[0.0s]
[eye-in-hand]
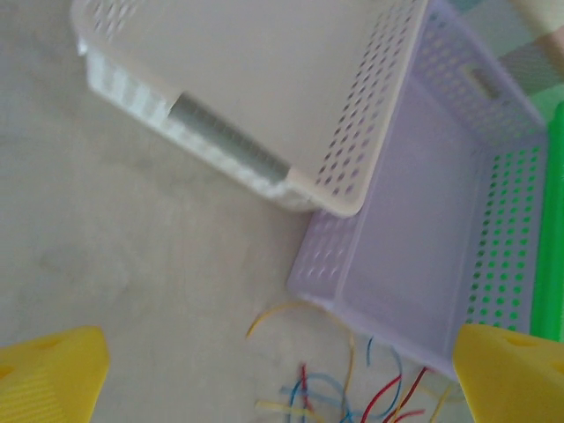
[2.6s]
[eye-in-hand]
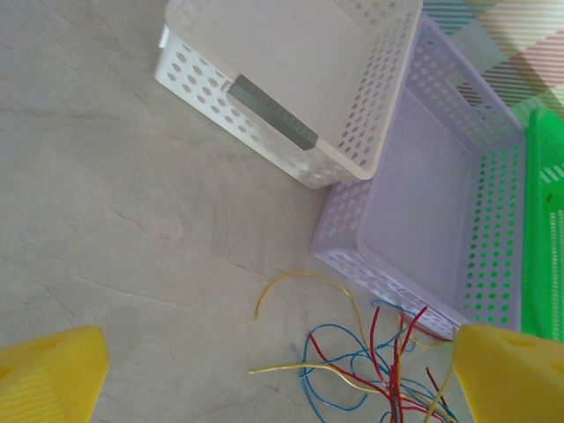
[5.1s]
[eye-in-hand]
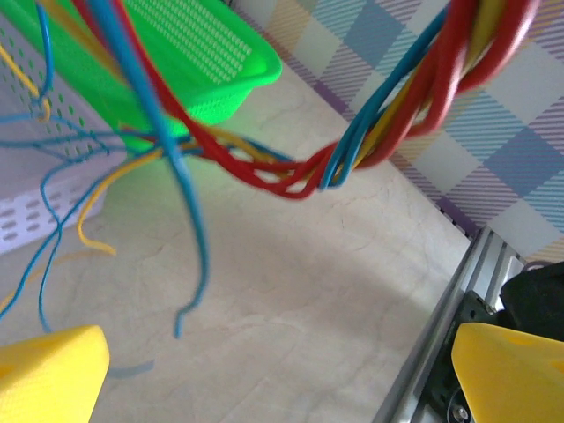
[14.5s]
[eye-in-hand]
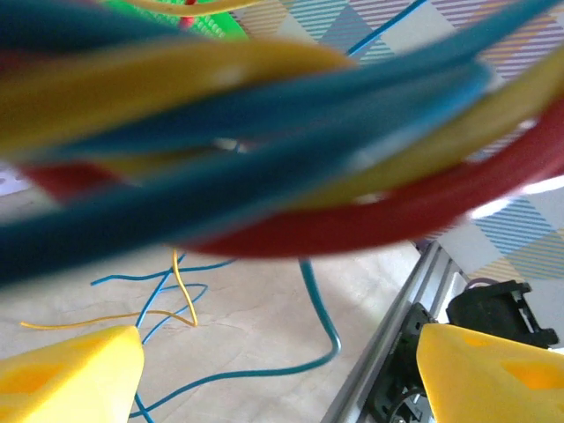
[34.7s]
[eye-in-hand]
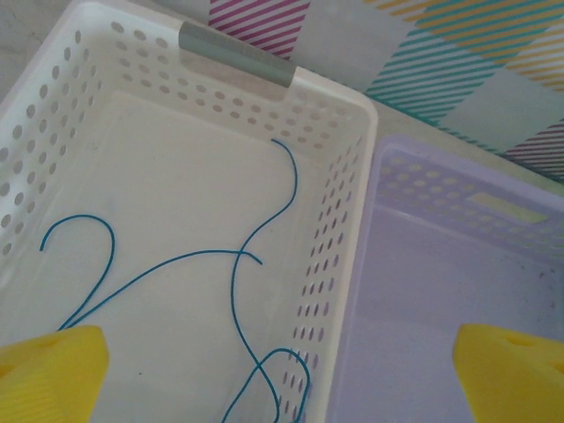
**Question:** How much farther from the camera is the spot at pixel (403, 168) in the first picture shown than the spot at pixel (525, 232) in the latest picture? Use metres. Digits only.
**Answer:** 0.109

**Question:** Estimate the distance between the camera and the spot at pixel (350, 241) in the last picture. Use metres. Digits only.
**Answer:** 0.205

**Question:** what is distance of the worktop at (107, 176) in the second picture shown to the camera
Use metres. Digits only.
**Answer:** 0.269

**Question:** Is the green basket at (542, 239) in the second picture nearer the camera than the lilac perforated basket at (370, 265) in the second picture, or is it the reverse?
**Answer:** lilac perforated basket

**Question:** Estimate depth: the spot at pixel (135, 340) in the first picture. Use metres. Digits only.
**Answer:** 0.240

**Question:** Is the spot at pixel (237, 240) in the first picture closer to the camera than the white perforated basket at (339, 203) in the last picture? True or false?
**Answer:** false

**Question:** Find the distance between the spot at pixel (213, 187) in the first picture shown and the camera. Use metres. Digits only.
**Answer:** 0.283

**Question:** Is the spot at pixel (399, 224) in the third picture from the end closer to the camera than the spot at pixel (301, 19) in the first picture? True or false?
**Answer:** false

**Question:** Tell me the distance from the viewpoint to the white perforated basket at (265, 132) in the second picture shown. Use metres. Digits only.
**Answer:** 0.297

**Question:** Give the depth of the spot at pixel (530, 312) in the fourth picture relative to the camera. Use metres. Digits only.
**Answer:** 0.310

